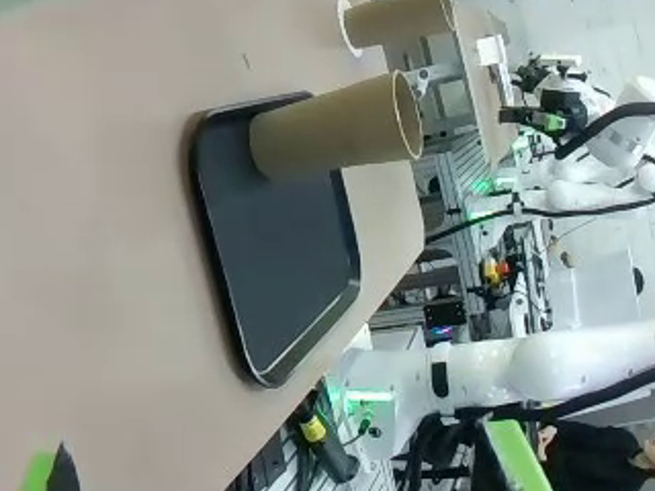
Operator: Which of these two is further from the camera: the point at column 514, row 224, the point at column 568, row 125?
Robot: The more distant is the point at column 514, row 224.
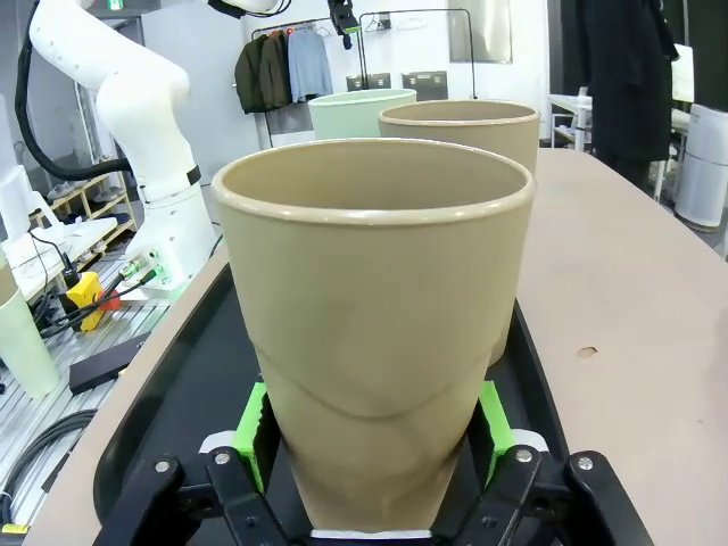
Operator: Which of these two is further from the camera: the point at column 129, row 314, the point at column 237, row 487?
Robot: The more distant is the point at column 129, row 314.
